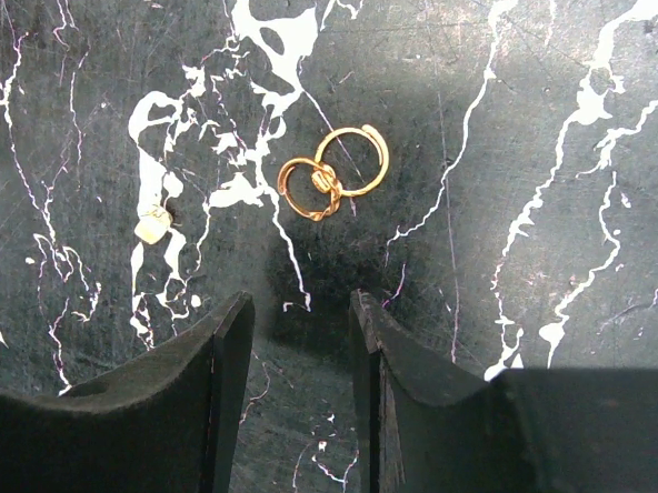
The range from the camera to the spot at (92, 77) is 162 millimetres.
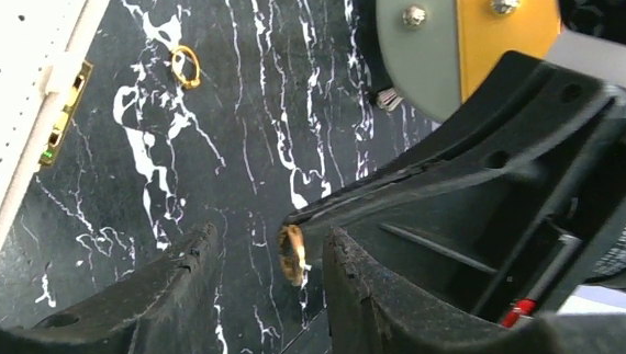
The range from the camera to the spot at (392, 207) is 175 millimetres.
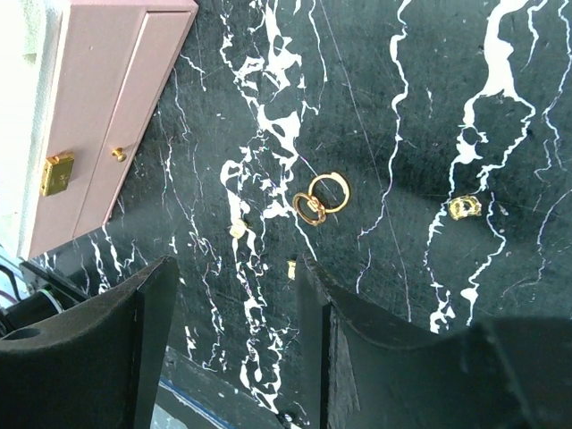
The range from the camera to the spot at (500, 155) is 163 millimetres.
